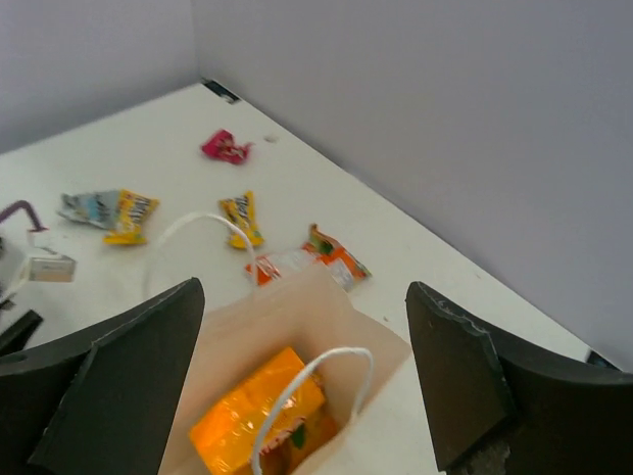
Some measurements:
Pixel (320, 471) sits 48.0 cm from the camera.
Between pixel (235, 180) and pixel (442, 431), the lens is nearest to pixel (442, 431).
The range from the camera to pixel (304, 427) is 40.4 cm.
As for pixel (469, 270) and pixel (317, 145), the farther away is pixel (317, 145).
